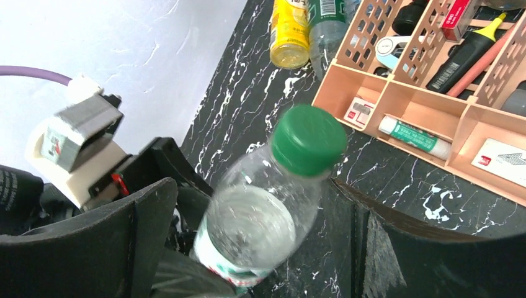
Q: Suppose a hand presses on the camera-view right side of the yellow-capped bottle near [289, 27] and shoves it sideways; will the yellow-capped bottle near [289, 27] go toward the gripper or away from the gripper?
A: Toward the gripper.
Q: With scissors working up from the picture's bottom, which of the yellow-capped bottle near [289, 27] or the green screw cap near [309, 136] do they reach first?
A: The green screw cap.
